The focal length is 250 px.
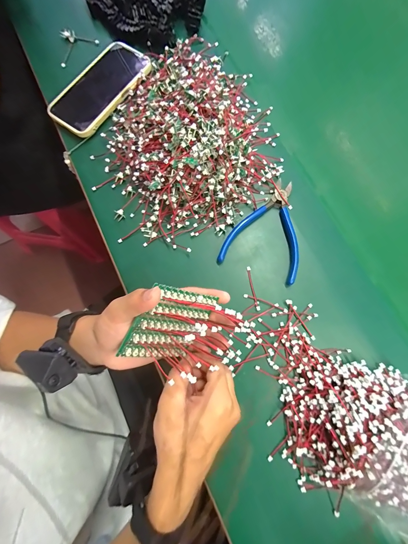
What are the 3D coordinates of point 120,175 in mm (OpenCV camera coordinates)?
(-120, -137, 364)

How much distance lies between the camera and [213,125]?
0.333 metres

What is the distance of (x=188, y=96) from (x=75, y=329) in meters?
0.327

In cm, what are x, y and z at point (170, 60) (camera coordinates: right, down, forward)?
(-5.0, -32.3, 39.0)

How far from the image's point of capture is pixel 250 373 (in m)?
0.312

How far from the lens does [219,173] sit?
1.080 ft

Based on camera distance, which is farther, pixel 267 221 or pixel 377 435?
pixel 267 221

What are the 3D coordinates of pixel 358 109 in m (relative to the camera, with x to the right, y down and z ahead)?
(0.482, -0.506, 0.796)

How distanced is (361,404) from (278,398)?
0.085m

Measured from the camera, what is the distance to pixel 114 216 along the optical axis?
0.356m

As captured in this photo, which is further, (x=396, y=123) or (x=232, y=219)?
(x=396, y=123)

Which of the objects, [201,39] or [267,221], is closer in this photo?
[267,221]

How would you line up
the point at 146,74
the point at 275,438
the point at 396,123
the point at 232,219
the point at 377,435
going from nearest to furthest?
the point at 377,435 < the point at 275,438 < the point at 232,219 < the point at 146,74 < the point at 396,123

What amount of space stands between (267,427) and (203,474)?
0.097m

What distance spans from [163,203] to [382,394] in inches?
13.12

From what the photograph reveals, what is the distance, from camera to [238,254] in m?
0.344

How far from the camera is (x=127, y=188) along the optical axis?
35.7 centimetres

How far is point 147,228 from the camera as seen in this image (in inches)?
13.82

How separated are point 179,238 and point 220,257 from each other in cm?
6.5

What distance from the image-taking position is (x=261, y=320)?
1.058 ft

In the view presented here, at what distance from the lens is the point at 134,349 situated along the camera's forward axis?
10.03 inches

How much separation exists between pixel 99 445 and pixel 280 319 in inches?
12.35

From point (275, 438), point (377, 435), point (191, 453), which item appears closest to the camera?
point (191, 453)
